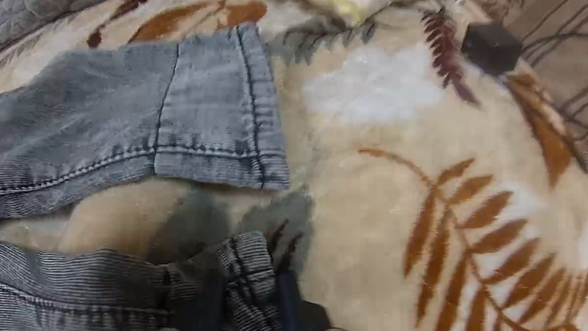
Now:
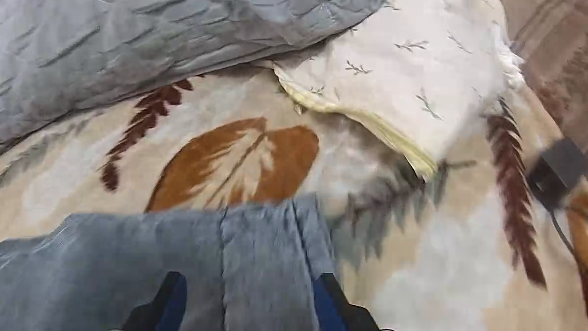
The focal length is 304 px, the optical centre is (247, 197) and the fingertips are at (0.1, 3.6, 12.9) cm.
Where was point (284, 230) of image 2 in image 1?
[227, 39]
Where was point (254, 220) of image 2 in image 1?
[205, 37]
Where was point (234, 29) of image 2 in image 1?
out of view
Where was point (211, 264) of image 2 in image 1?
[166, 66]
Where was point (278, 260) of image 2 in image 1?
[221, 57]
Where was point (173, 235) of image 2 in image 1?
[138, 55]
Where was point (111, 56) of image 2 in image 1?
out of view
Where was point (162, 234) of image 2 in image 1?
[130, 54]
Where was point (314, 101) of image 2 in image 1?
out of view
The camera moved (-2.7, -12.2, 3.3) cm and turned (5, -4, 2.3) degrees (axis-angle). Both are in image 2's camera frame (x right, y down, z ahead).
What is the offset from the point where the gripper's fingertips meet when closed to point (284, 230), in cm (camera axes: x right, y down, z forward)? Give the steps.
Same point in image 1: (227, 39)
Lens distortion: too large to triangulate
Depth by eye ≈ 18.6 cm
Right of the camera = (x - centre x) × depth / focal length = (284 - 247) × 18.6 / 304 = 2.3 cm
Down from the camera = (y - centre y) × depth / focal length = (230 - 197) × 18.6 / 304 = 2.0 cm
Offset = (right, down, depth) - fingertips = (2.3, 2.0, 18.6) - (0.1, 3.6, 12.9) = (2.2, -1.6, 5.7) cm
Between the fingers? no
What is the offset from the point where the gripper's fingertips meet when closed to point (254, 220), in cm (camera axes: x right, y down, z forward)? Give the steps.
Same point in image 1: (205, 37)
Lens distortion: too large to triangulate
Depth by eye ≈ 19.9 cm
Right of the camera = (x - centre x) × depth / focal length = (254 - 247) × 19.9 / 304 = 0.5 cm
Down from the camera = (y - centre y) × depth / focal length = (220 - 197) × 19.9 / 304 = 1.5 cm
Offset = (right, down, depth) - fingertips = (0.5, 1.5, 19.9) - (0.1, 3.6, 12.9) = (0.4, -2.1, 7.0) cm
Between the fingers? no
